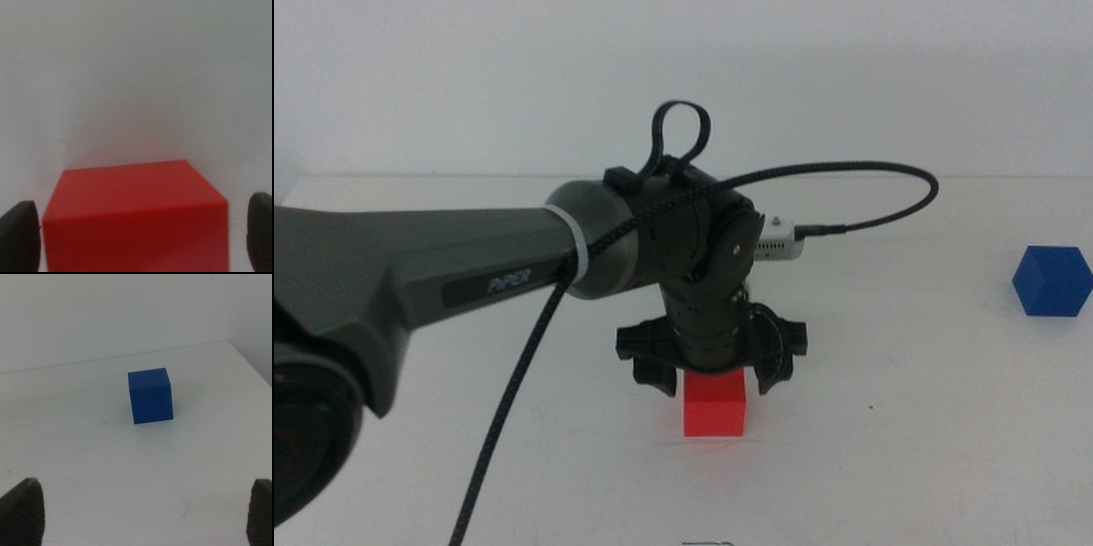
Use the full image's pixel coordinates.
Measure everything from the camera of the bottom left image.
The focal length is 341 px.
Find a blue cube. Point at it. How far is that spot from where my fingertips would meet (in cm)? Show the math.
Where the fingertips would meet: pixel (148, 500), depth: about 11.9 cm
Blue cube: pixel (150, 395), depth: about 41.4 cm
Ahead = object depth - fingertip depth = 41.4 - 11.9 = 29.5 cm
Right of the fingertips: about 1.9 cm
Down from the fingertips: about -4.8 cm
Total distance = sqrt(ahead^2 + right^2 + down^2) = sqrt(29.5^2 + 1.9^2 + (-4.8)^2) = 29.9 cm
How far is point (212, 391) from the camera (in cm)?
48.7
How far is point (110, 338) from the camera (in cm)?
62.3
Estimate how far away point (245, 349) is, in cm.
64.9
